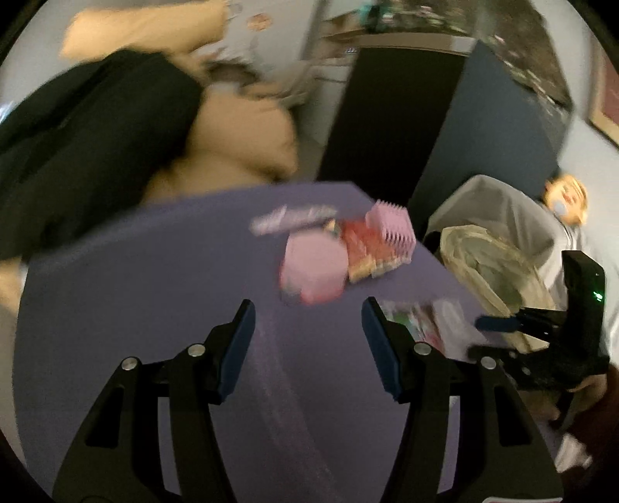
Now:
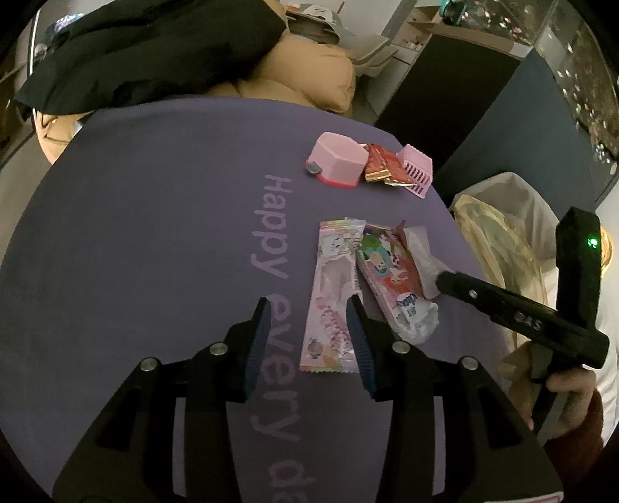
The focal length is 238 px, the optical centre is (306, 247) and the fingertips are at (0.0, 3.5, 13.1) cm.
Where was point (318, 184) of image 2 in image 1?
[303, 311]
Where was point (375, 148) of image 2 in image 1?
[349, 230]
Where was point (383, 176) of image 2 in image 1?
[368, 267]
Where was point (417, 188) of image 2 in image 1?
[402, 254]
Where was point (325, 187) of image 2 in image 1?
[312, 311]
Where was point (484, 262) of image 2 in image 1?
[485, 301]
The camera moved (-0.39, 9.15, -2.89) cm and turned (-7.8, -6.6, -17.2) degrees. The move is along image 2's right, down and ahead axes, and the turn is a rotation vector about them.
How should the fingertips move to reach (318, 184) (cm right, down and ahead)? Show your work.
Same point in image 1: (303, 311)
Lens distortion: small
Corrected for the turn = (303, 311) rotated by (7.8, 6.6, 17.2) degrees = (316, 278)
Parallax in y = 278 − 184 = 94 px
Pixels from centre = 278 − 247 = 31 px
Depth = (focal length × move down − pixels from centre × move ahead) / parallax = (238 × 9.15 − 31 × (-2.89)) / 94 = (2177.7 − (-89.59)) / 94 = 2267.29 / 94 = 24.1 cm
Right of the camera = (x − centre x) × depth / focal length = (318 − 306) × 24.1 / 238 = 1.2 cm
Down from the camera = (y − centre y) × depth / focal length = (184 − 247) × 24.1 / 238 = -6.4 cm
From the fingertips = (right, down, depth) − fingertips = (1.2, -6.4, 24.1) − (0.0, 3.5, 13.1) = (1.2, -9.9, 11.0) cm
Would closing now pinch that exact spot? no
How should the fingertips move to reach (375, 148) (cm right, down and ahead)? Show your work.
Same point in image 1: (349, 230)
Lens distortion: too large to triangulate
Estimated depth ≈ 27.6 cm
Right of the camera ≈ 8.8 cm
Down from the camera ≈ -12.6 cm
From the fingertips = (right, down, depth) − fingertips = (8.8, -12.6, 27.6) − (0.0, 3.5, 13.1) = (8.8, -16.1, 14.5) cm
Would closing now pinch that exact spot? no
